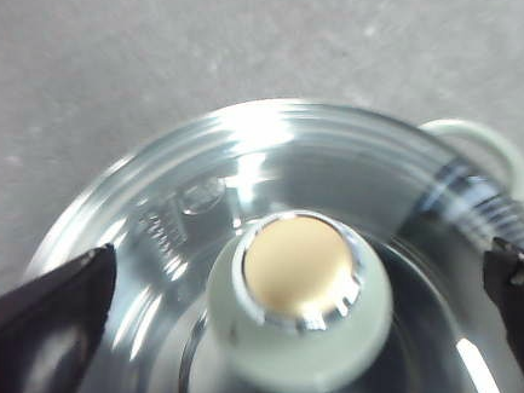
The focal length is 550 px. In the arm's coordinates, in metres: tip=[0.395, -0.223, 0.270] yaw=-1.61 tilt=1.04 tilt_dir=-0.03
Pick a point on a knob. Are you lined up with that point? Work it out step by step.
Knob: pixel (299, 299)
Where the gripper would land if lowered vertically: (306, 365)
Gap right in the image ≈ -0.002 m
Gap up in the image ≈ 0.014 m
Image right, in the arm's axes = (cos(yaw), sin(yaw)) = (cos(-1.61), sin(-1.61)) = (-0.039, -0.999)
Image up, in the arm's axes = (-sin(yaw), cos(yaw)) = (0.999, -0.039)
Move = gap right × image right + gap up × image up = -0.002 × (-0.039, -0.999) + 0.014 × (0.999, -0.039) = (0.014, 0.001) m
Goal = tip + move = (0.395, -0.223) + (0.014, 0.001) = (0.409, -0.222) m
Length of the move = √(0.014² + 0.001²) = 0.014 m
Lined up (within 0.02 m)? 0.014 < 0.02, so yes
